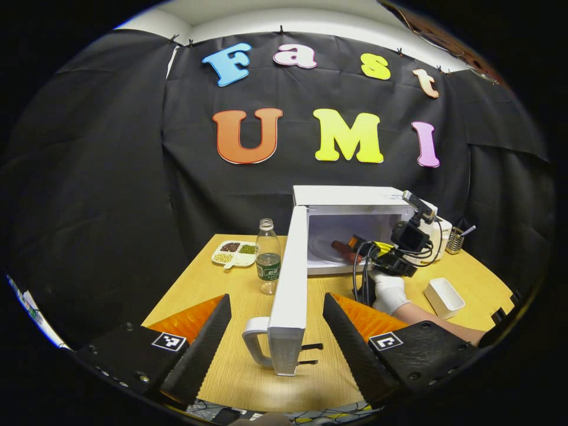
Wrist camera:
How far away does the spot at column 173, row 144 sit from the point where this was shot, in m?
0.700
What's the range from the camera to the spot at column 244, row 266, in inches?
21.9
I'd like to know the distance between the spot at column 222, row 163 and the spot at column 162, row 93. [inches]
21.2
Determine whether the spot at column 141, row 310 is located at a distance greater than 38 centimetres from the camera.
Yes
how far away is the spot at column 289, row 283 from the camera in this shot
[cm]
16.4
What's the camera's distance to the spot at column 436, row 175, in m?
0.786
